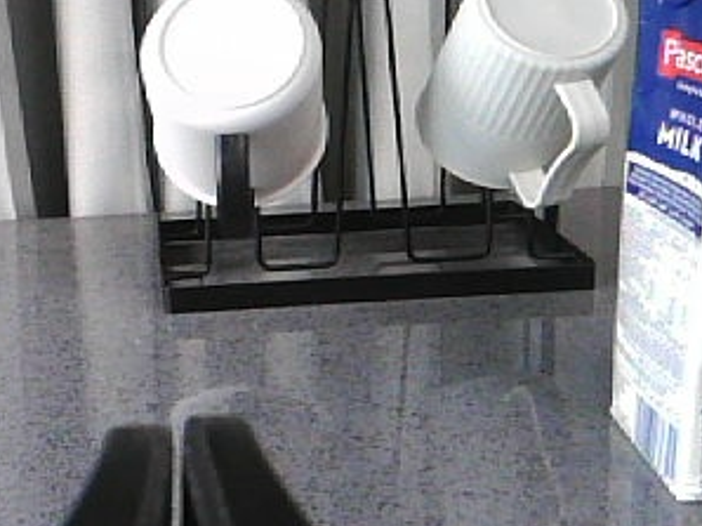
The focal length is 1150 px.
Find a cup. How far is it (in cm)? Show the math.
Pixel: (514, 119)
Opposite edges: (447, 37), (603, 106)
Span in pixels = √((603 − 447)² + (106 − 37)²) = 171 px
Physical span ≈ 8.3 cm
Distance from the camera = focal length × physical span / span in pixels = 1150 × 8.3 / 171 = 55.8 cm
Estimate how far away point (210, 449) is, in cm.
10.4
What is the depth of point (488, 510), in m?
0.40
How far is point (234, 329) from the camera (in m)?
0.57
